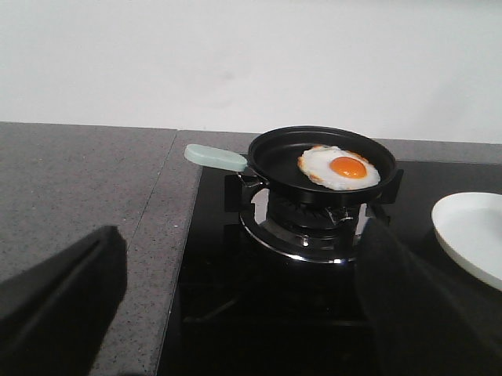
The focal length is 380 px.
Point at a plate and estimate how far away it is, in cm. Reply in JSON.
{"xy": [467, 217], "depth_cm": 48.2}
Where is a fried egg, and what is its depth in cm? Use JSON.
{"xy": [337, 168], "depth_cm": 43.1}
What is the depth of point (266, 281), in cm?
37.7
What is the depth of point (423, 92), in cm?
68.7
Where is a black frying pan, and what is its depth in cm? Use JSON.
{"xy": [274, 152], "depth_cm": 48.8}
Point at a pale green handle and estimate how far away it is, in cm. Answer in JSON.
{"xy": [205, 156], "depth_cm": 36.3}
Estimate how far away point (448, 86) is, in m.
0.683
